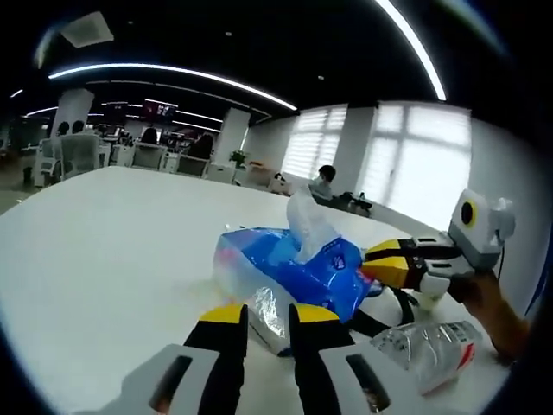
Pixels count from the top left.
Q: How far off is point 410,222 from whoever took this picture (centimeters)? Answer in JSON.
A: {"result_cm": 188.7}
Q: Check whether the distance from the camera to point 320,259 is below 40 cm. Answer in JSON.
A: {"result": true}
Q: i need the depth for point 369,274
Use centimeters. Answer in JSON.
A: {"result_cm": 15.7}
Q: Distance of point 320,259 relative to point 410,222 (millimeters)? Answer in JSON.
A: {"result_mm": 2471}
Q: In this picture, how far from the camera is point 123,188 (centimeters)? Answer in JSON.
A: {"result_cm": 34.0}
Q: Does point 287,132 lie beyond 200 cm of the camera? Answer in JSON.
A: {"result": true}
